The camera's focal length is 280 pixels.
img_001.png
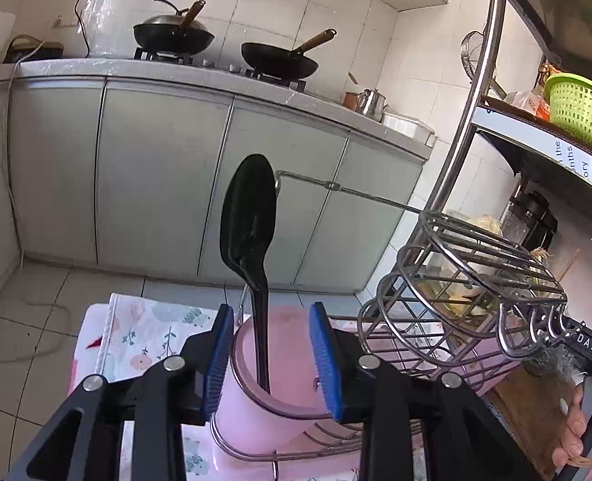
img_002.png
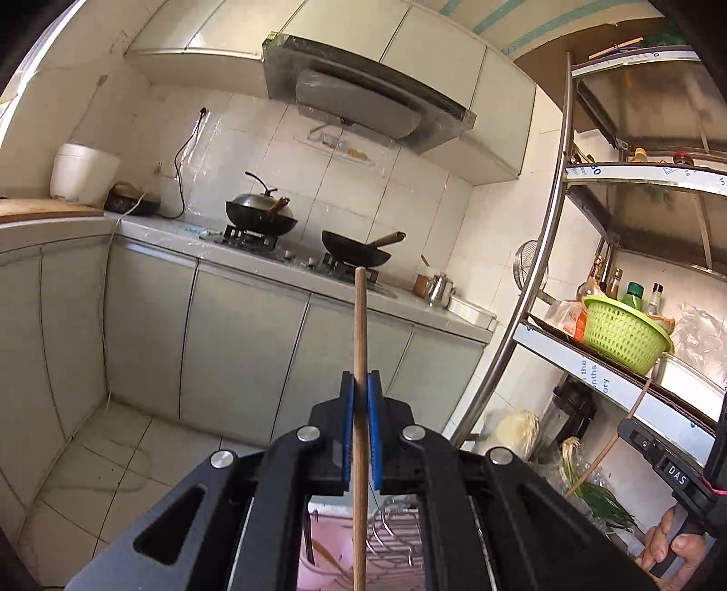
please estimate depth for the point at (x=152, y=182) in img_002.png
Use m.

approximately 1.086 metres

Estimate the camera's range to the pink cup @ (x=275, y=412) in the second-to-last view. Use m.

approximately 0.101 metres

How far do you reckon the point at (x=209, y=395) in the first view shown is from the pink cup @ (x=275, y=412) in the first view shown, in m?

approximately 0.046 metres

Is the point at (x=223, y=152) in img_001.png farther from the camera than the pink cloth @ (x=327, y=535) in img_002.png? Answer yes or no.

yes

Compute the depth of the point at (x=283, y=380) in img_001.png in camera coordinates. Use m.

approximately 0.113 metres

